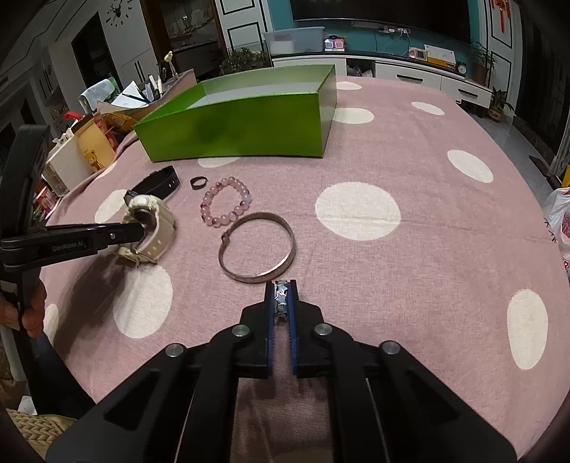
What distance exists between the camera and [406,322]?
111 mm

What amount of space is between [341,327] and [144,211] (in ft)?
0.624

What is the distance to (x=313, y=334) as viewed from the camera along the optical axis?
0.234 ft

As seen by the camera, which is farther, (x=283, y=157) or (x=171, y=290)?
(x=283, y=157)

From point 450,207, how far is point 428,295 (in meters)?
0.096

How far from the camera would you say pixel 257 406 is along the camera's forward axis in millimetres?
95

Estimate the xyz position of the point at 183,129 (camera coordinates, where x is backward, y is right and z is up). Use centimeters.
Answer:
(-23.7, -12.5, 12.9)

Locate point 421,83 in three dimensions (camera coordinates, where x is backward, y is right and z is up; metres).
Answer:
(-1.223, 1.158, 1.218)

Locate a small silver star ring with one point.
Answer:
(281, 297)

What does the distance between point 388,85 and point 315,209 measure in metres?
0.458

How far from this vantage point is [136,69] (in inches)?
68.47

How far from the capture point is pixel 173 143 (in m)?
0.261

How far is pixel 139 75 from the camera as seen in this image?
1816mm

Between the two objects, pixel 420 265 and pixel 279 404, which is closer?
pixel 279 404

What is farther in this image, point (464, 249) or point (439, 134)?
point (439, 134)

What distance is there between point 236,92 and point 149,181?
0.263 metres

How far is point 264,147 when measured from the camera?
23.6 centimetres

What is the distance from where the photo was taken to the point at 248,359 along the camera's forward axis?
0.204 feet
